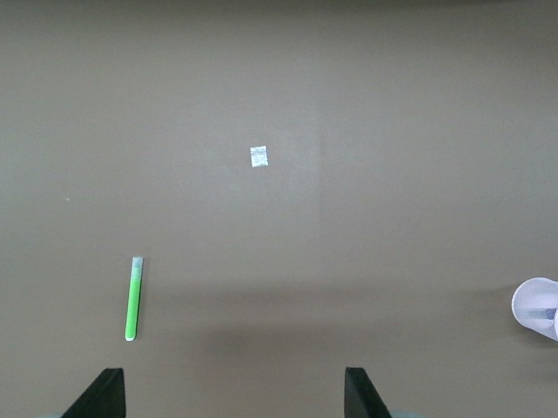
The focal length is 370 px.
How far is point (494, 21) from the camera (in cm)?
54.8
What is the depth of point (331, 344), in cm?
58.4
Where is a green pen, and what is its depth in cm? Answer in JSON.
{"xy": [133, 299], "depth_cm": 58.1}
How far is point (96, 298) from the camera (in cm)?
59.0
